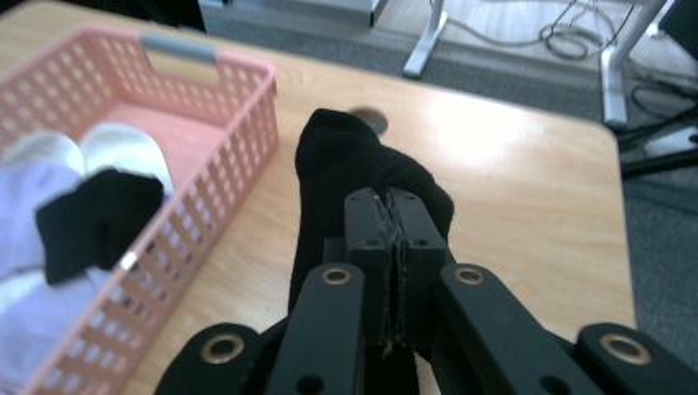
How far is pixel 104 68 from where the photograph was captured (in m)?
0.360

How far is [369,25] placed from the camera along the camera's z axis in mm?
1613

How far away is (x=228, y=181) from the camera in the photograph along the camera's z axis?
10.94 inches

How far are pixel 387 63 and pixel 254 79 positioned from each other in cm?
125.9

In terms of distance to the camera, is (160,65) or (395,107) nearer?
(395,107)

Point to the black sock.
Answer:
[346,176]

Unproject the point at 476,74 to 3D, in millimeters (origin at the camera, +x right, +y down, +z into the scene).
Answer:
(510, -486, 1418)

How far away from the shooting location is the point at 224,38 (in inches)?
62.28

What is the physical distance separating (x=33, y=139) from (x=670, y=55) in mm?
2093

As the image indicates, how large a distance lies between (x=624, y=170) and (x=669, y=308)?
0.391 metres

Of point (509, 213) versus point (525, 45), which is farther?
point (525, 45)

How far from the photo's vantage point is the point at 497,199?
1.047 ft

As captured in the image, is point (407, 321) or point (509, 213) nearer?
point (407, 321)

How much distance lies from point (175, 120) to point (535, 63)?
1.522 meters

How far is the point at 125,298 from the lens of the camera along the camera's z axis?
0.206 metres

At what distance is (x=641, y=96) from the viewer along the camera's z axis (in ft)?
4.444

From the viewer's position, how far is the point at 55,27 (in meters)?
0.484

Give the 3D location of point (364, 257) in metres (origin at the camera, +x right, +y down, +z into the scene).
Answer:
(0.004, 0.013, 0.077)
